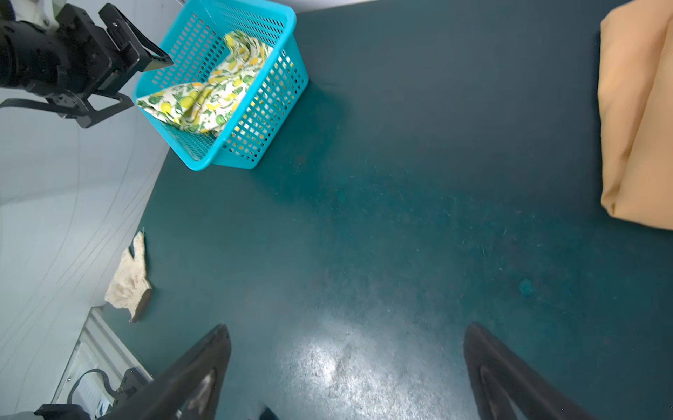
sensor-to-cream lemon-print skirt @ column 203, row 98 distance: 44.6 cm
depth to the teal plastic basket @ column 262, row 120: 38.6 cm
direct distance the teal plastic basket @ column 262, row 120–the spot at pixel column 549, row 252: 41.2 cm
the spot at pixel column 283, row 150 depth beyond the spot at pixel column 496, row 73: 12.1 cm
the spot at pixel column 549, row 252 distance to camera: 24.1 cm
